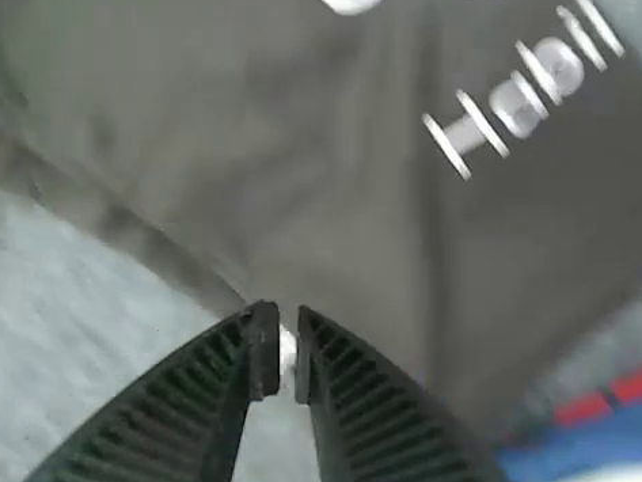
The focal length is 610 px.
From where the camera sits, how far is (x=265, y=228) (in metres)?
0.211

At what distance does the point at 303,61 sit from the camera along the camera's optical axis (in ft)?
0.623

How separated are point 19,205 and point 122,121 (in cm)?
4.7

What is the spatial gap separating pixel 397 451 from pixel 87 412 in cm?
18.2

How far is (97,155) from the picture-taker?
0.653ft

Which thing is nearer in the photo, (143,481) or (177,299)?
(143,481)

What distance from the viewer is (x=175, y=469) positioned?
85 mm

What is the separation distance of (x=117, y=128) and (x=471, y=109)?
11.4cm

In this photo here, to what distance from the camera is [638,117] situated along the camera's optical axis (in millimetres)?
201

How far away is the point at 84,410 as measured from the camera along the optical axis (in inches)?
9.36

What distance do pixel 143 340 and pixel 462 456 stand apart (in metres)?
0.162

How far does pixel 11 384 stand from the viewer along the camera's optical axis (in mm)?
232

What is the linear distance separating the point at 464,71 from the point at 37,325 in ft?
0.566

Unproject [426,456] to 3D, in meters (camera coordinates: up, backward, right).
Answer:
(-0.031, -0.089, 0.015)

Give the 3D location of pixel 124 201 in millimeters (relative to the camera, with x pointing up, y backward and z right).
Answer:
(13, -205, -66)

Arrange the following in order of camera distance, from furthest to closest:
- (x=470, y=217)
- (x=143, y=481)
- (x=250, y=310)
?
(x=470, y=217)
(x=250, y=310)
(x=143, y=481)

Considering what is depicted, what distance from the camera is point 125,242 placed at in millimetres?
211

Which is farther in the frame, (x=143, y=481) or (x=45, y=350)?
(x=45, y=350)

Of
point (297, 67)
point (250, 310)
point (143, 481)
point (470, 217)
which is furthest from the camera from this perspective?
point (470, 217)

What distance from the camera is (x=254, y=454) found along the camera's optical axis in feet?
0.814

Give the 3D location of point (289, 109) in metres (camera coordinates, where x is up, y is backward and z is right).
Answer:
(0.042, -0.195, -0.010)

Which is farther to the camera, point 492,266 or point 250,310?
point 492,266
